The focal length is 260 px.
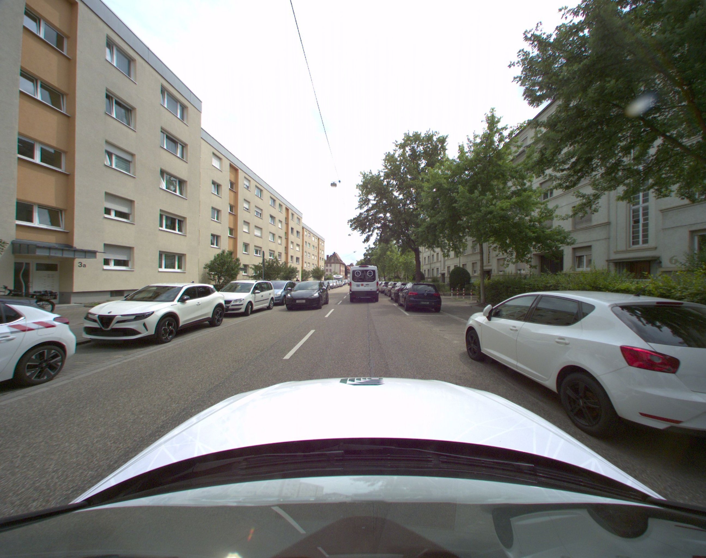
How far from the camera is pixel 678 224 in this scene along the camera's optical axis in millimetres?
12937

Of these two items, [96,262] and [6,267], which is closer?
[6,267]

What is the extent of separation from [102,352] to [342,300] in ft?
48.2

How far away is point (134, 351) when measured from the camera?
6222mm

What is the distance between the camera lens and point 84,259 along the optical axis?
43.3 ft

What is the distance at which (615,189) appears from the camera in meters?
7.16

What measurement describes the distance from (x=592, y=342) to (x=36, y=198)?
19233 millimetres

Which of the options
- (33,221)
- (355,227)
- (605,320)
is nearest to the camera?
(605,320)

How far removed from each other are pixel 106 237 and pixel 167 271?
14.8 feet

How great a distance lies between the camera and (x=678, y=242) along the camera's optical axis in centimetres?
1293

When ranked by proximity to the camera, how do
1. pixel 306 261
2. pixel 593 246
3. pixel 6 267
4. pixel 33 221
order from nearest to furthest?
pixel 6 267 < pixel 33 221 < pixel 593 246 < pixel 306 261

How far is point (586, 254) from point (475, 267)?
17839 millimetres

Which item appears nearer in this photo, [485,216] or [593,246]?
[485,216]

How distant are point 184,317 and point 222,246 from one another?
2396 cm

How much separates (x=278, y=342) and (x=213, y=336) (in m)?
2.46

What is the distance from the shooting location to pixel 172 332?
7.25 m

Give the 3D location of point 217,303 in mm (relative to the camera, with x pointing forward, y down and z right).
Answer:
(9468, 912, -5042)

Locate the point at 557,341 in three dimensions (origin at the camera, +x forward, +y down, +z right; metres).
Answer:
(3.06, 0.73, 2.32)

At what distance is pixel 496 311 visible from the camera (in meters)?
4.69

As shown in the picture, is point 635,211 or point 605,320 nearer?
point 605,320

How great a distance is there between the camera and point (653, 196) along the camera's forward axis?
22.7 feet

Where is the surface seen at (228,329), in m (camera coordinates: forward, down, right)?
(9.00, 1.74, -4.40)

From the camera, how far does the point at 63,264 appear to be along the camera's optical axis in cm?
1279
